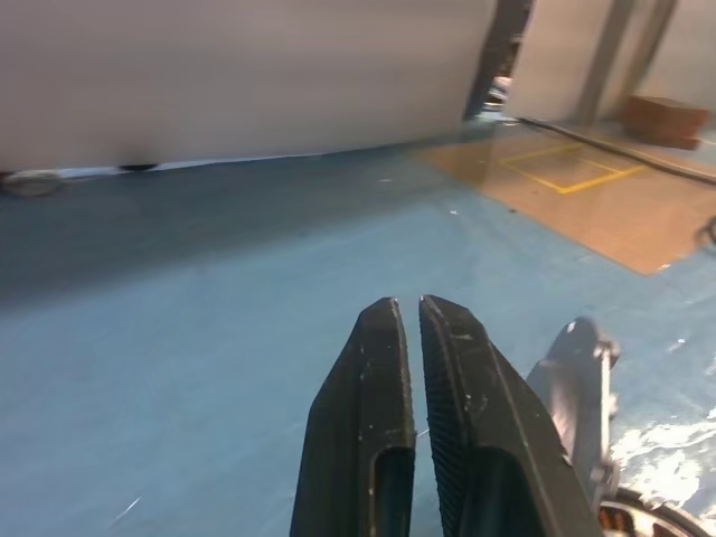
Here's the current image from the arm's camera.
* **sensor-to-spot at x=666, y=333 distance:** 333 mm
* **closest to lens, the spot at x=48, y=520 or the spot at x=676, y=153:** the spot at x=48, y=520
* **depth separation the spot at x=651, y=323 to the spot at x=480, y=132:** 450 mm
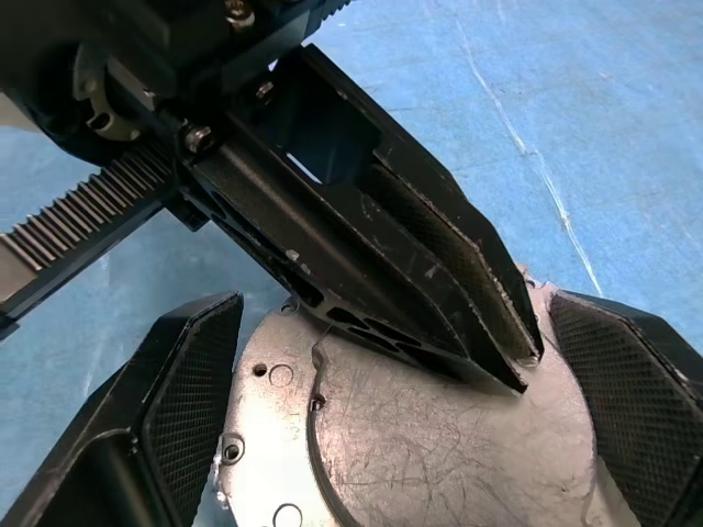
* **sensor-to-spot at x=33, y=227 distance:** 73 mm
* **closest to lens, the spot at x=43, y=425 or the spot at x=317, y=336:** the spot at x=317, y=336
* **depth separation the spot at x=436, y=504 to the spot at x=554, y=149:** 110 mm
